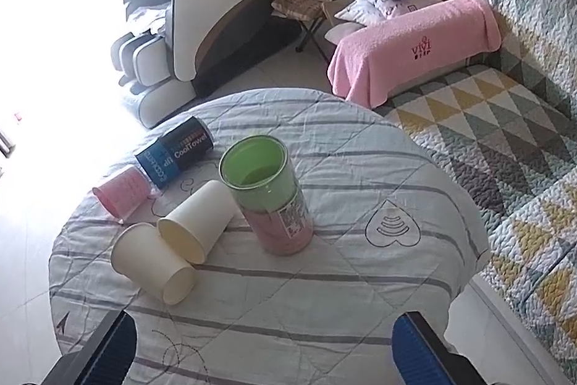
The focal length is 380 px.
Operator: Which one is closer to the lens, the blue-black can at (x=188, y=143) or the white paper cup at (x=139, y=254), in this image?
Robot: white paper cup
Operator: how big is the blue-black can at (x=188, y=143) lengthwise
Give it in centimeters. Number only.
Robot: 11.0
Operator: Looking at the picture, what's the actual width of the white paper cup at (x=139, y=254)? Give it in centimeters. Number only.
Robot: 5.7
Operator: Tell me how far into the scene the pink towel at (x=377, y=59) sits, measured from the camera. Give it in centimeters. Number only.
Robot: 94.1
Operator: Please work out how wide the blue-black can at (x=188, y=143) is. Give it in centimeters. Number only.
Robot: 6.2
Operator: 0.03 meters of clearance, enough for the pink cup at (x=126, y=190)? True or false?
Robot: False.
